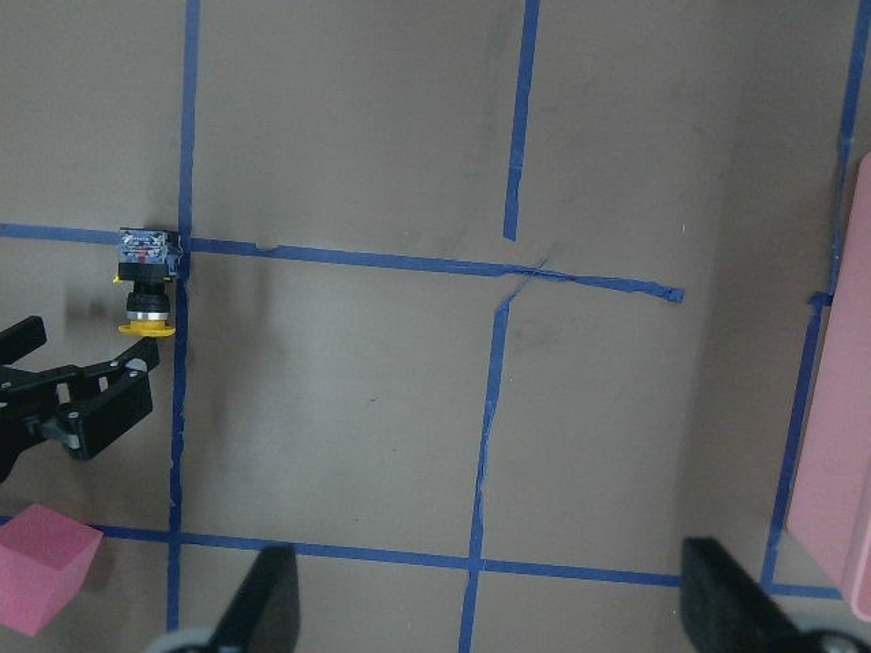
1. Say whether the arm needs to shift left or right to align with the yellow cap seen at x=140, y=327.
From the hand's current position, the yellow cap seen at x=140, y=327 is to the left.
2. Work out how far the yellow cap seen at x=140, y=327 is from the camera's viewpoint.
Relative to the camera, the yellow cap seen at x=140, y=327 sits at a depth of 45.3 cm.
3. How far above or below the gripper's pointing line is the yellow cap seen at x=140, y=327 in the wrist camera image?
In the gripper frame, the vertical correction needed to align with the yellow cap seen at x=140, y=327 is 2.8 cm up.
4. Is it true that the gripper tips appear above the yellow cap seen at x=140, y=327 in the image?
No.
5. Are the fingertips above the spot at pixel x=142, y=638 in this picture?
Yes.
